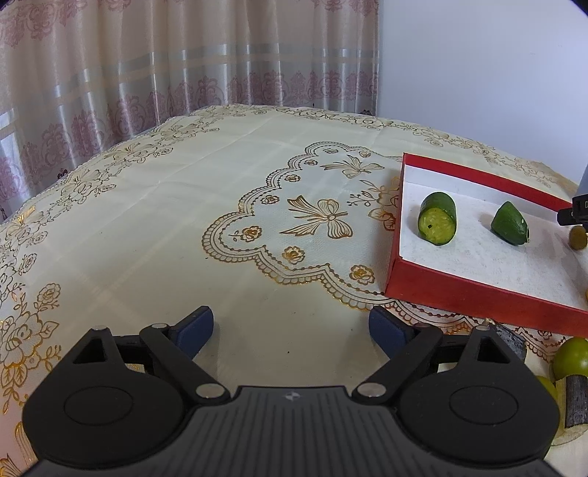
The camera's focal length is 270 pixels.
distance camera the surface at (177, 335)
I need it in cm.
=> The camera is 10.0 cm from the surface at (177, 335).
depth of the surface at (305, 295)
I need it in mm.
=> Its depth is about 176 mm.
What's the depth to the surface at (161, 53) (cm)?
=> Its depth is about 58.4 cm.
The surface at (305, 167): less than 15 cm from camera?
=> No
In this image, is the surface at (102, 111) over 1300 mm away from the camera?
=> No
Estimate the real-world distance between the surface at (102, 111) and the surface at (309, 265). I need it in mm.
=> Looks like 716 mm.
